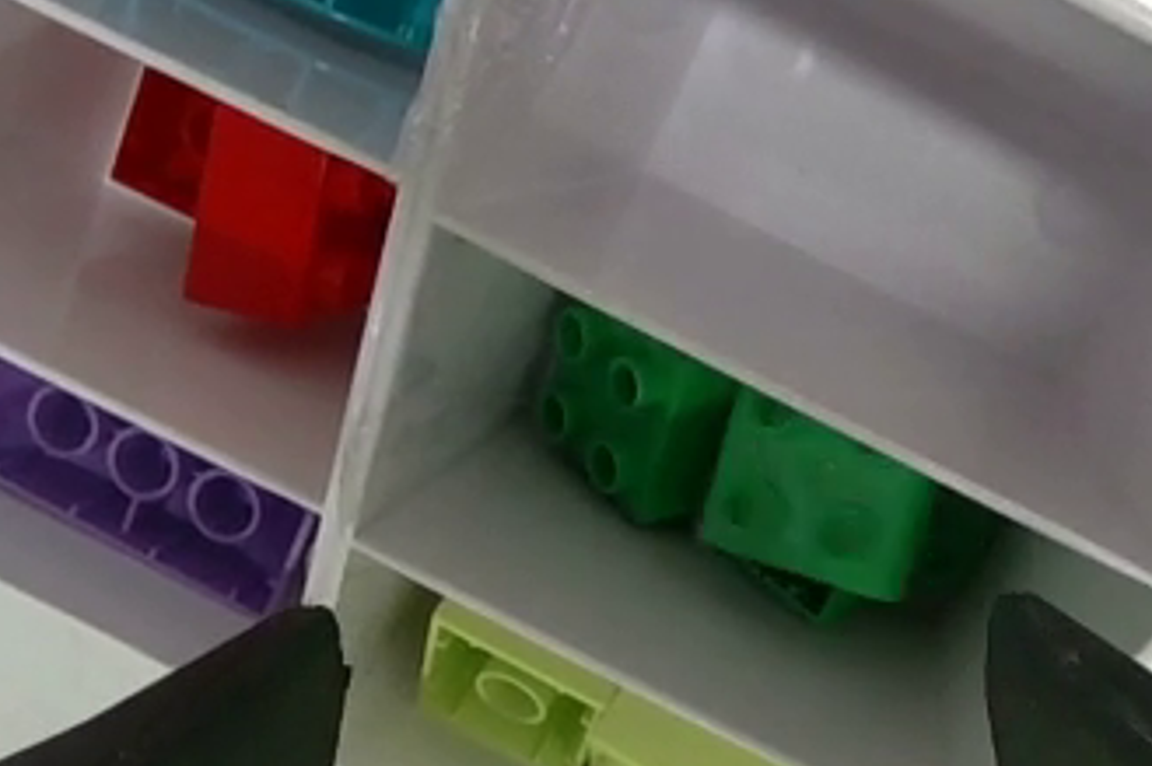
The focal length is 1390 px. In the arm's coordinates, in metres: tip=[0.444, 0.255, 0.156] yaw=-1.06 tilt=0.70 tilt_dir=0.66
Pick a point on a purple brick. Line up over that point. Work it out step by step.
Purple brick: pixel (148, 494)
Where the gripper would land: (729, 499)
Gap right in the picture ≈ -0.103 m
Gap up in the picture ≈ -0.004 m
Picture right, in the arm's axes = (cos(yaw), sin(yaw)) = (cos(-1.06), sin(-1.06)) = (0.489, -0.872)
Picture up, in the arm's axes = (-sin(yaw), cos(yaw)) = (0.872, 0.489)
Move = gap right · picture right + gap up · picture up = -0.103 · (0.489, -0.872) + (-0.004) · (0.872, 0.489) = (-0.054, 0.088) m
Target = tip + move = (0.444, 0.255) + (-0.054, 0.088) = (0.390, 0.343) m
Distance to move = √((-0.054)² + 0.088²) = 0.103 m
Lined up already (within 0.02 m)? 0.103 ≥ 0.02, so no
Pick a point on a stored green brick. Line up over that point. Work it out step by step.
Stored green brick: pixel (628, 407)
Where the gripper would land: (729, 499)
Gap right in the picture ≈ -0.018 m
Gap up in the picture ≈ 0.013 m
Picture right, in the arm's axes = (cos(yaw), sin(yaw)) = (cos(-1.06), sin(-1.06)) = (0.489, -0.872)
Picture up, in the arm's axes = (-sin(yaw), cos(yaw)) = (0.872, 0.489)
Move = gap right · picture right + gap up · picture up = -0.018 · (0.489, -0.872) + 0.013 · (0.872, 0.489) = (0.003, 0.022) m
Target = tip + move = (0.444, 0.255) + (0.003, 0.022) = (0.447, 0.277) m
Distance to move = √(0.003² + 0.022²) = 0.022 m
Lined up already (within 0.02 m)? 0.022 ≥ 0.02, so no
